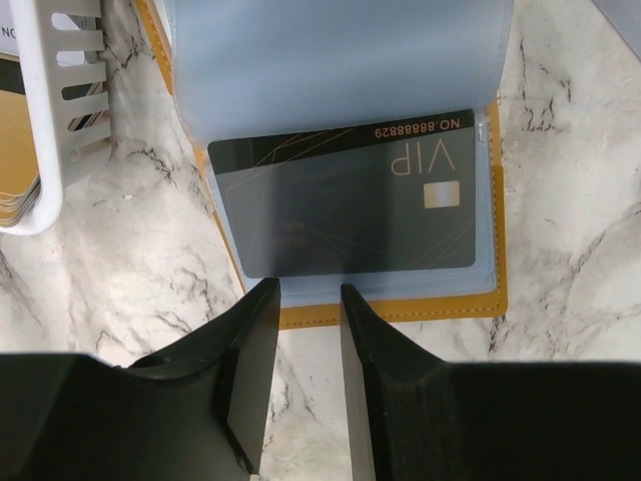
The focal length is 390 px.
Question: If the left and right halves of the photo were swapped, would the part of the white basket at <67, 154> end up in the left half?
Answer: no

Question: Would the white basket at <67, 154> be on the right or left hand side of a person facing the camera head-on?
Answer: right

